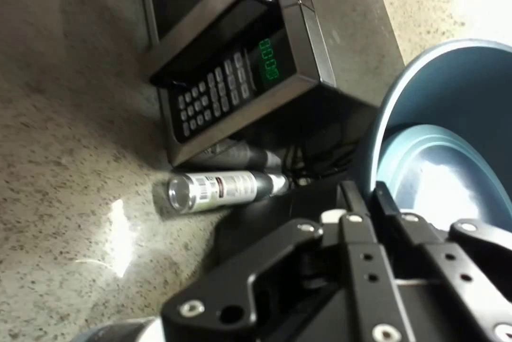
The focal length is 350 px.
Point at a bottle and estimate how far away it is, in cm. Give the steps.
Position in the image: (201, 191)
Endpoints: (227, 171), (229, 205)
Size in the image = sqrt((229 - 227)^2 + (205 - 171)^2) = 34 px
Actual size: about 4.9 cm
Depth = focal length * actual size / size in the image = 350 * 4.9 / 34 = 50.4 cm
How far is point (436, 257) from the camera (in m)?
0.098
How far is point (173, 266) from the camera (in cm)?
45.5
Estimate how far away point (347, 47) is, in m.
0.407
